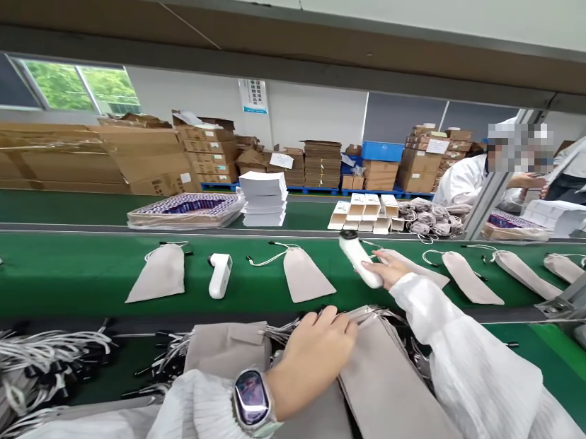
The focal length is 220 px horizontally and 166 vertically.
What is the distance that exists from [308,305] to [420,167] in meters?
3.389

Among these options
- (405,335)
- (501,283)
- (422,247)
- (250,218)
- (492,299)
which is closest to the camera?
(405,335)

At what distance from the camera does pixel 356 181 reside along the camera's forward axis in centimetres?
325.2

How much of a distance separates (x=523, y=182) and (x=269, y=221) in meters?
0.936

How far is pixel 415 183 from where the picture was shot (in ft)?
10.041

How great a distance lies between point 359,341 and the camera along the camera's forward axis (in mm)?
262

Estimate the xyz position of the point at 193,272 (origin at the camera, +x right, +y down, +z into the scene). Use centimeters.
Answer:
(-20.0, 15.0, 53.4)

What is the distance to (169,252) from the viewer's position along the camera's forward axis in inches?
22.17

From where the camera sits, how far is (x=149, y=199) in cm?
127.2

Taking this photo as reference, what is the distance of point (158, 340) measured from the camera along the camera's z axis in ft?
1.164

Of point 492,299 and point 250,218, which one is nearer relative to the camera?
point 492,299

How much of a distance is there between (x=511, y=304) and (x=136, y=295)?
0.686m

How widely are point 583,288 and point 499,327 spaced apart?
0.174m

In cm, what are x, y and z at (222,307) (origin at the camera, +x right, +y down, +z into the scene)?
(-11.6, 20.1, 41.2)

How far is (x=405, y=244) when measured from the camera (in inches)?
22.74

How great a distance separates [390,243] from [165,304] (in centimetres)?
51.6

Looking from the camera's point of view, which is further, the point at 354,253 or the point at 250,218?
the point at 250,218

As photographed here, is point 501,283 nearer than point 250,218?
Yes

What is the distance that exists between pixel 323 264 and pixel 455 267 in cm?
30.7

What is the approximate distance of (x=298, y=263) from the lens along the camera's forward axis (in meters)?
0.480

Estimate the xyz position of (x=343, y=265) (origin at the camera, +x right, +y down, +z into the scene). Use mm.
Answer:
(120, 145, 510)

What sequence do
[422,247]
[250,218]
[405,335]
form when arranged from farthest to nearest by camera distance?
[250,218]
[422,247]
[405,335]

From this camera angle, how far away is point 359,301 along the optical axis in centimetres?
38.3
